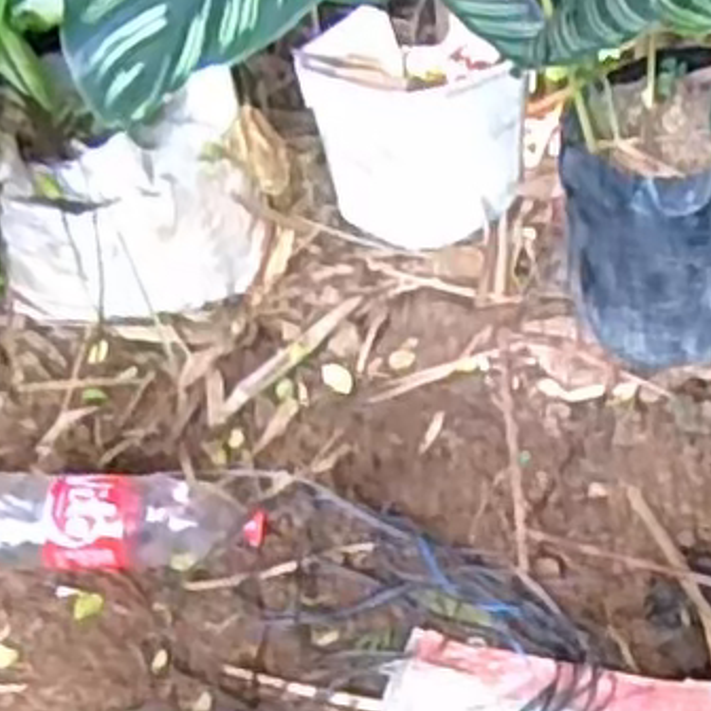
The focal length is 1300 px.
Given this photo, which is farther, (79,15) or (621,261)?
(621,261)

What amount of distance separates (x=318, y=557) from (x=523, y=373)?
1.068ft

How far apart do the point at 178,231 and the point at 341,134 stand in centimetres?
24.7

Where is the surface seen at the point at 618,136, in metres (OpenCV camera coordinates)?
(0.177, -0.147, 0.861)

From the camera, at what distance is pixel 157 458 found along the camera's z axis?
142.3 centimetres

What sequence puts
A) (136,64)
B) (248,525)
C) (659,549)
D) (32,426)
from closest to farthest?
(136,64)
(659,549)
(248,525)
(32,426)

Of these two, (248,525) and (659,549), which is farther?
(248,525)

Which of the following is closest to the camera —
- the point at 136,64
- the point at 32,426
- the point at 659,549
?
the point at 136,64

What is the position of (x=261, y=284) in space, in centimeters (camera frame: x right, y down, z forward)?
(-11.8, -8.9, 166.4)

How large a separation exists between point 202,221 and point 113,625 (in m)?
0.569

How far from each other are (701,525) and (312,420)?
444 mm

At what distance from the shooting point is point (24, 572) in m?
1.301

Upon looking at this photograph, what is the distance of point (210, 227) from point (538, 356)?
452mm

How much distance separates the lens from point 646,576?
3.650 feet

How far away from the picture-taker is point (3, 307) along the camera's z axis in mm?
1653

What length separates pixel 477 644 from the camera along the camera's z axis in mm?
1071

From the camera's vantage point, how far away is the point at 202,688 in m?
1.109

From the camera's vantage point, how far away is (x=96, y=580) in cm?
126.5

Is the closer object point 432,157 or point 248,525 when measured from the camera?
point 248,525

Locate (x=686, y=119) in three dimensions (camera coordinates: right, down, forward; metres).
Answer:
(0.224, -0.160, 0.864)

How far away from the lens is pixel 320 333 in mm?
1523

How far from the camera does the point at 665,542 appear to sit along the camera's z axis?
1.148 metres

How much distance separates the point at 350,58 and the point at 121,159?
1.087 feet
